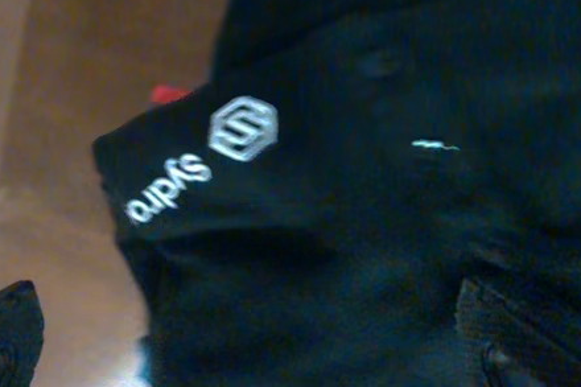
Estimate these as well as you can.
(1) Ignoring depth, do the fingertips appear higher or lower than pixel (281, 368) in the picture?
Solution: higher
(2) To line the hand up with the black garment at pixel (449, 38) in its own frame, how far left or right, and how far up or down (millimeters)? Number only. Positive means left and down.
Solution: (-103, -27)
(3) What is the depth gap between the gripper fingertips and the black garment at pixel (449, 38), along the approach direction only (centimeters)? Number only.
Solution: 15.4
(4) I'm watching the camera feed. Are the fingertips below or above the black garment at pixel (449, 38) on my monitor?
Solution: below
